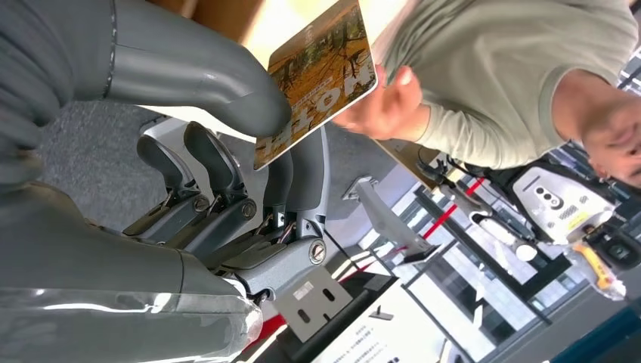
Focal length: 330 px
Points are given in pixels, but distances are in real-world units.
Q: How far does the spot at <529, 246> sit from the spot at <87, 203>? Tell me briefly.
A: Estimated: 255.7 centimeters.
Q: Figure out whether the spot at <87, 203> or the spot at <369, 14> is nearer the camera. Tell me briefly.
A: The spot at <369, 14> is the nearer one.
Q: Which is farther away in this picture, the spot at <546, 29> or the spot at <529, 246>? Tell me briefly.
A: That would be the spot at <529, 246>.
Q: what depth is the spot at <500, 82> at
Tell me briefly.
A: 80.1 centimeters or so.
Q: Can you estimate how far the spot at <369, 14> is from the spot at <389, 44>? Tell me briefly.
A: Around 43.5 centimeters.
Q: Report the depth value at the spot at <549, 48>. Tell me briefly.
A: 75.7 centimeters or so.
